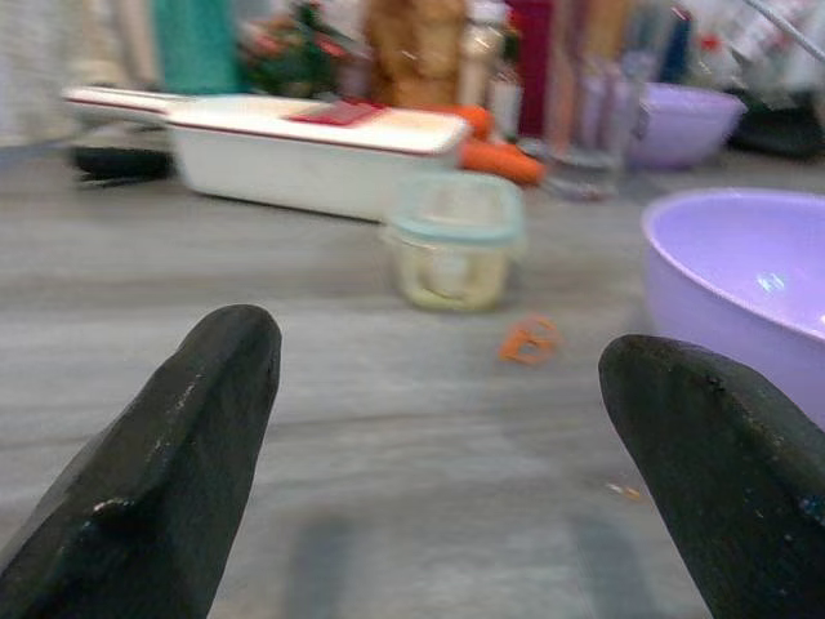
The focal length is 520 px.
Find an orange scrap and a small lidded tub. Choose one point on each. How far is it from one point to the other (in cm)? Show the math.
Orange scrap: at (529, 342), depth ≈ 24.0 cm
Small lidded tub: at (456, 240), depth ≈ 23.7 cm
Difference across the image ≈ 5.7 cm
Depth difference = 24.0 − 23.7 = 0.3 cm
Total distance = √(difference across the image² + depth difference²) = √(5.7² + 0.3²) = 5.7 cm
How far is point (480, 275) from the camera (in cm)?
24.4
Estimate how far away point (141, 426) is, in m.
0.062
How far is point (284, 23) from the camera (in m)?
0.508
